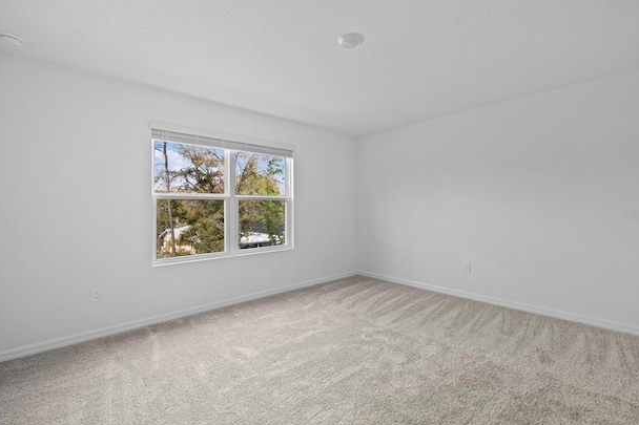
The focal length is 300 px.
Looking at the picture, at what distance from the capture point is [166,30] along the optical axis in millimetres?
2136

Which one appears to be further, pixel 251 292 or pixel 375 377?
pixel 251 292

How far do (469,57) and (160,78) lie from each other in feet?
9.10

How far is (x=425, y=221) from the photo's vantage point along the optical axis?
4.32 m

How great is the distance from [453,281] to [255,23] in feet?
12.1

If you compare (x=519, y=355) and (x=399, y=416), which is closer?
(x=399, y=416)

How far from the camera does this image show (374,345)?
2560 millimetres

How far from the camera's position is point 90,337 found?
9.02ft

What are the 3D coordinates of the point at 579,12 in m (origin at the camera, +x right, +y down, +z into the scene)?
(1.67, -1.29, 1.93)

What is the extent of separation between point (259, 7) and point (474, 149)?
10.0 ft

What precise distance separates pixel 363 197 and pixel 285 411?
12.5ft

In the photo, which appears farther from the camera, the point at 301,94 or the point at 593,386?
the point at 301,94

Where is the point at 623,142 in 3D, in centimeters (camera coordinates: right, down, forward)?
(286, -66, 280)

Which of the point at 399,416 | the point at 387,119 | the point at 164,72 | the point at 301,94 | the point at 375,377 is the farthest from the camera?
the point at 387,119

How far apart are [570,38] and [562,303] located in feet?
8.30

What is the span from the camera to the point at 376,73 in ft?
9.22

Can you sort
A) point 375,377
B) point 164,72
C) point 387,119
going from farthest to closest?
point 387,119
point 164,72
point 375,377

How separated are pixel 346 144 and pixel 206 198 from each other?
2.55 metres

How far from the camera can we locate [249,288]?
386cm

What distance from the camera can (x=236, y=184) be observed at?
386cm

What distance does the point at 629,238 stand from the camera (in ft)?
9.11

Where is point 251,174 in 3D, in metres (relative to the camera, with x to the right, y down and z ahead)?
(-0.90, -0.50, 4.03)

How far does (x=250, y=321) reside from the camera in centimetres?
313
